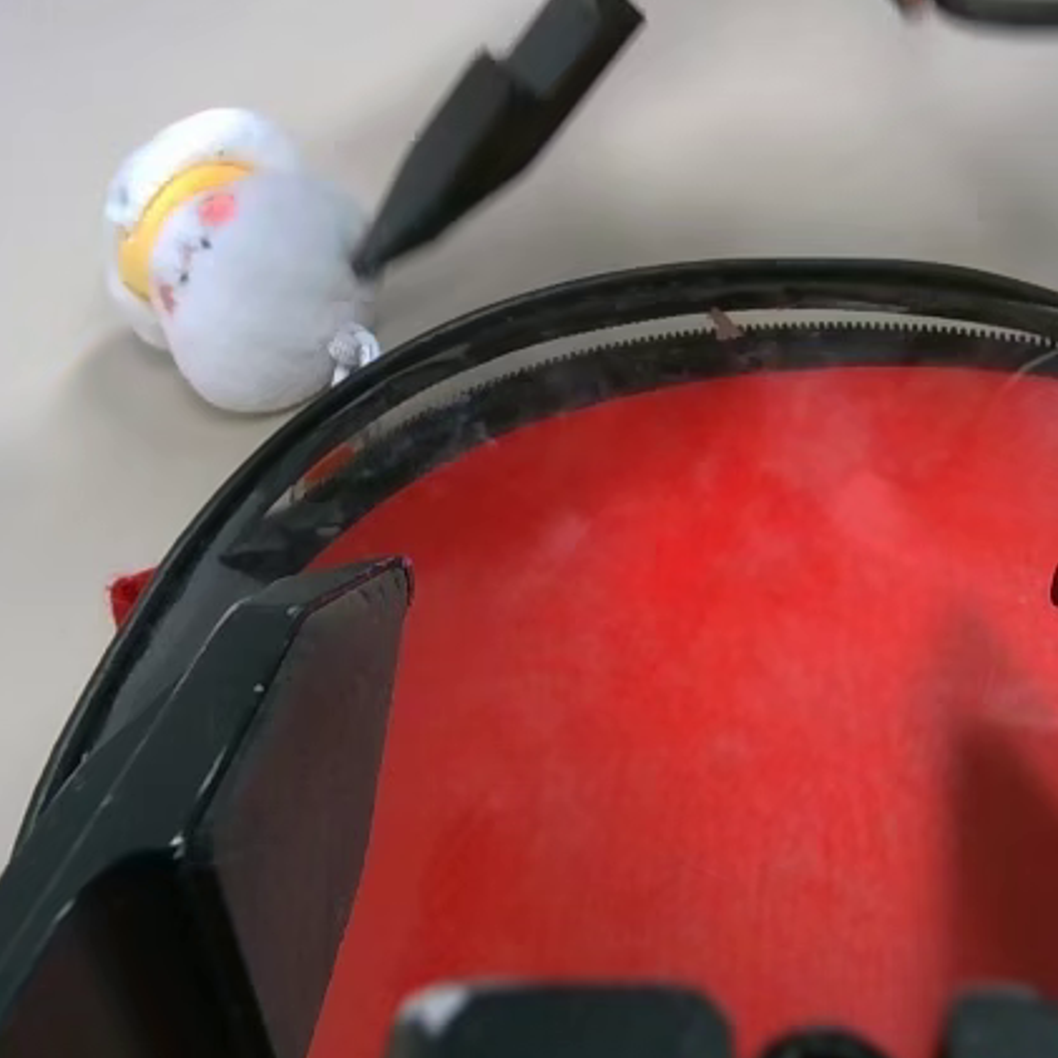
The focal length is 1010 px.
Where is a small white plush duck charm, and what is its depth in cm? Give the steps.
Pixel: (234, 239)
Edges: (163, 348), (324, 182)
Size in pixels = √((324 - 163)² + (348 - 182)²) = 231 px
Actual size ≈ 4.9 cm
Depth = focal length · actual size / size in pixels = 1010 · 4.9 / 231 = 21.4 cm
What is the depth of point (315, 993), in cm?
7.2
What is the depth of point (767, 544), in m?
0.134
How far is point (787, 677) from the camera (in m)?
0.121
